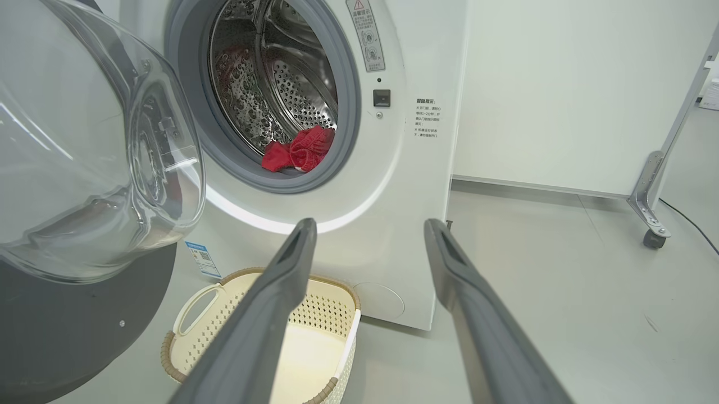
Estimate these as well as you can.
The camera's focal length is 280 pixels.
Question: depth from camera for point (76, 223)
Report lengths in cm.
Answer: 23.1 cm

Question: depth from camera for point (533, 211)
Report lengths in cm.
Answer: 96.5 cm

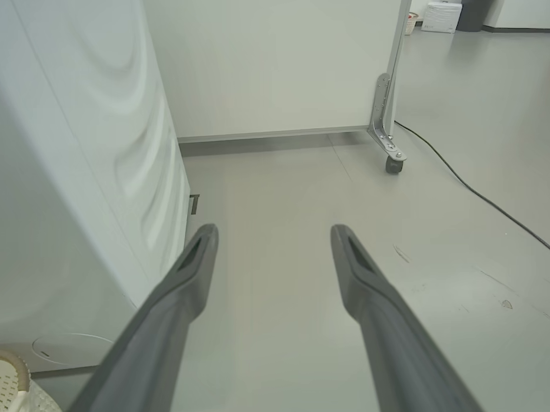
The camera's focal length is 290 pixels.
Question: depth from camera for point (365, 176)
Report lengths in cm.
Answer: 88.2 cm

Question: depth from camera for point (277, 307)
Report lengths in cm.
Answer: 52.8 cm

